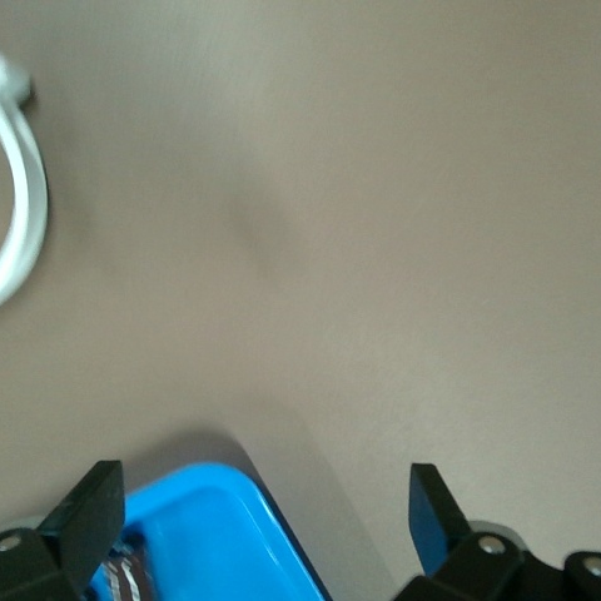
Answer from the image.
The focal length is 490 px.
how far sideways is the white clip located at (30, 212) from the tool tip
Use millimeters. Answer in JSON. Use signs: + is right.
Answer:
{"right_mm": -147}
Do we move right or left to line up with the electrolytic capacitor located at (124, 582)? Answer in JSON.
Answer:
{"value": "left"}
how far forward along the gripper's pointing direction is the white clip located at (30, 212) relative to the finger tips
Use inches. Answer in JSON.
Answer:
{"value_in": 5.1}
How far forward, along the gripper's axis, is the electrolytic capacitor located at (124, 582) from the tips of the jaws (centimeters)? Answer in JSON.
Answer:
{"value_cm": 13.6}
